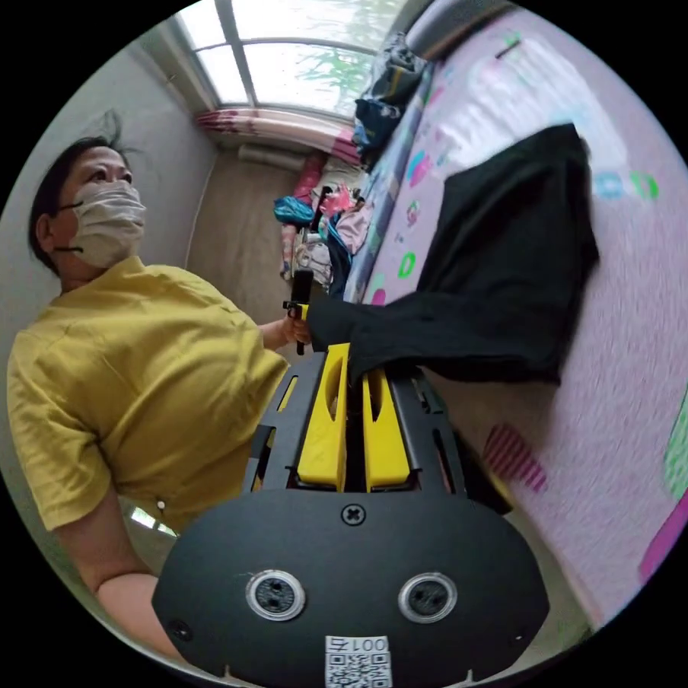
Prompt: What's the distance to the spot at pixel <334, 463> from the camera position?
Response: Maybe 0.06 meters.

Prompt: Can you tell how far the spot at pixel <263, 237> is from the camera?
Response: Roughly 2.56 meters from the viewpoint.

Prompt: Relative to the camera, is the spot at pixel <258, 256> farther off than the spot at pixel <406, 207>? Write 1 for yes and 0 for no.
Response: 1

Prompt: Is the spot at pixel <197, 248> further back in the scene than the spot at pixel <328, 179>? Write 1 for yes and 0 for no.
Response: 1

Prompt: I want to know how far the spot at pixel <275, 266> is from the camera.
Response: 2.68 meters.

